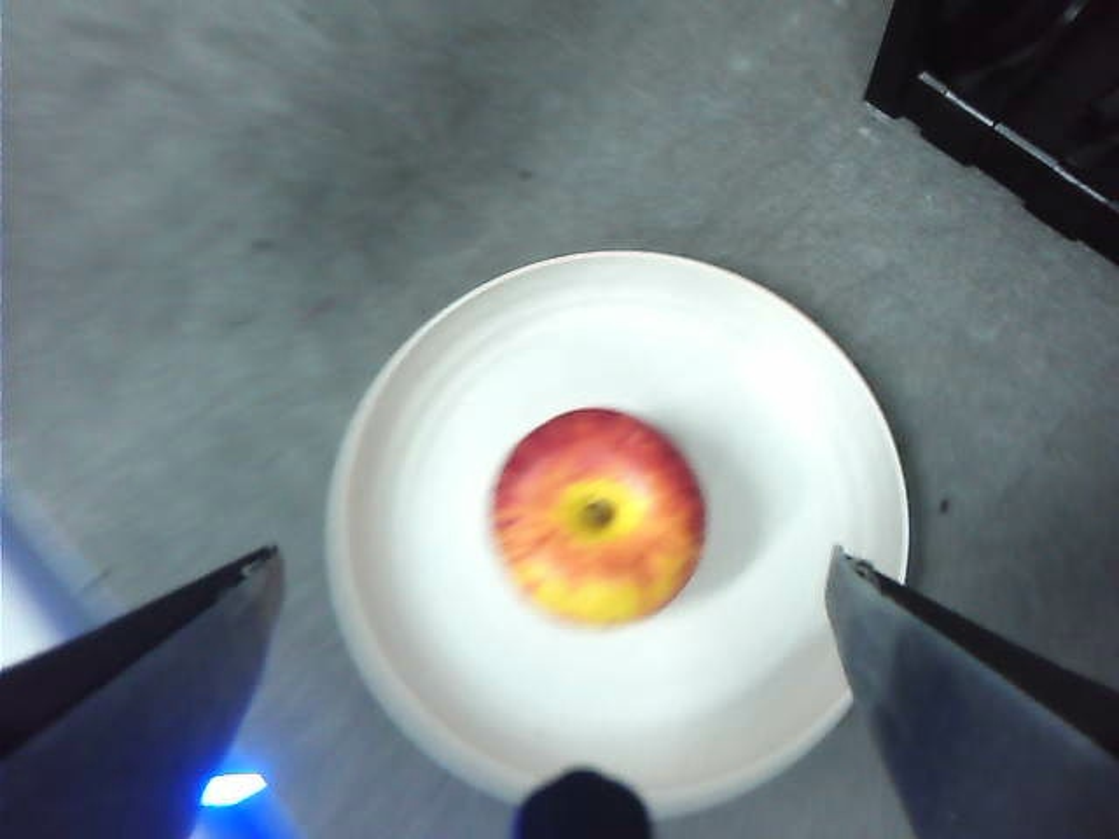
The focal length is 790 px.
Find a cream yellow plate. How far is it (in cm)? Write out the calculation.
Pixel: (770, 402)
Opposite edges: (329, 501), (907, 561)
Size in the image = √((907 − 329)² + (561 − 501)²) = 581 px
Real size ≈ 20.3 cm
Distance from the camera = focal length × real size ÷ size in the image = 790 × 20.3 ÷ 581 = 27.6 cm
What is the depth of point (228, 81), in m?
0.371
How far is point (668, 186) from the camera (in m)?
0.326
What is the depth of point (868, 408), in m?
0.272
